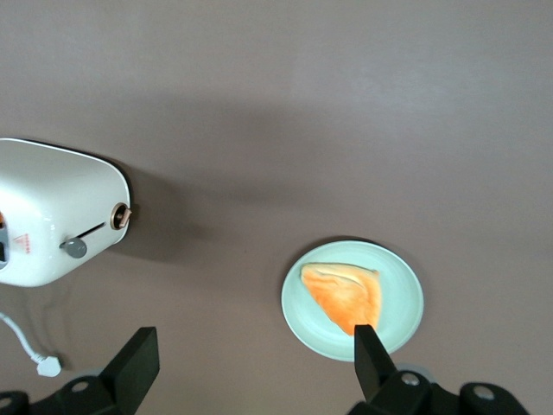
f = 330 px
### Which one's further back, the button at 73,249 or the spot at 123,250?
The spot at 123,250.

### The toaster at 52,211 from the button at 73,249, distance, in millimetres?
47 mm.

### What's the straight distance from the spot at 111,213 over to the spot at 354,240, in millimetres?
332 mm.

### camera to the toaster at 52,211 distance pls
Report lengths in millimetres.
356 mm.

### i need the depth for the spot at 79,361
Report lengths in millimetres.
615 mm.

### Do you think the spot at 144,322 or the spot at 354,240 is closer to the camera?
The spot at 354,240.

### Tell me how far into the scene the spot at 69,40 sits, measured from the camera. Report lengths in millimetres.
442 mm.

